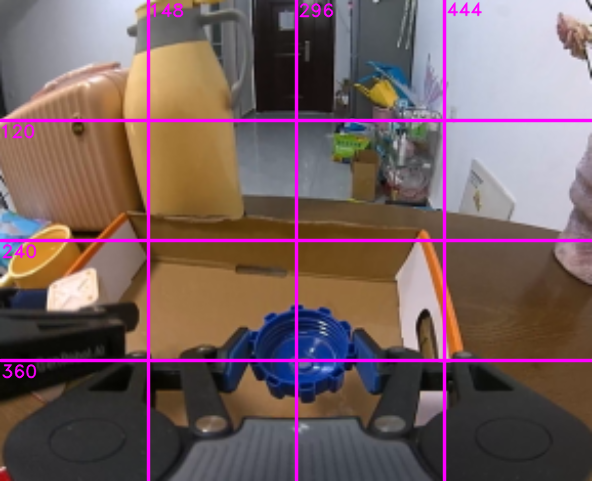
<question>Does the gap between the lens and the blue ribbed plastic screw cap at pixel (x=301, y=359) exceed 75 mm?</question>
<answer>Yes.</answer>
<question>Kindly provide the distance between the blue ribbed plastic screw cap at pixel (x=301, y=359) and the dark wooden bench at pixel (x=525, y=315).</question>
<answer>Around 296 mm.</answer>
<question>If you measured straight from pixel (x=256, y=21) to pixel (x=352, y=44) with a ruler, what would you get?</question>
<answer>Around 2272 mm.</answer>
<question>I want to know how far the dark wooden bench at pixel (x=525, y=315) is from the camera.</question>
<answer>Around 268 mm.</answer>
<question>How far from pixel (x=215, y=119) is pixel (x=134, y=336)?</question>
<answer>Around 252 mm.</answer>
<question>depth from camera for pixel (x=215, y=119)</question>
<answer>Around 326 mm.</answer>
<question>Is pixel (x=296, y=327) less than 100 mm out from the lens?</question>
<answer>No.</answer>
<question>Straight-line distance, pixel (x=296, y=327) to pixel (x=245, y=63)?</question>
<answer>Around 294 mm.</answer>
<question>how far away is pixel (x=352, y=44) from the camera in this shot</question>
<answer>Around 2274 mm.</answer>
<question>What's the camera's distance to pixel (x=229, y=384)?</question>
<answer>Around 92 mm.</answer>
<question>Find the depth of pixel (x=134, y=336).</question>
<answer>Around 259 mm.</answer>
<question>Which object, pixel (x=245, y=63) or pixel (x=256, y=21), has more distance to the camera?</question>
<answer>Pixel (x=256, y=21).</answer>
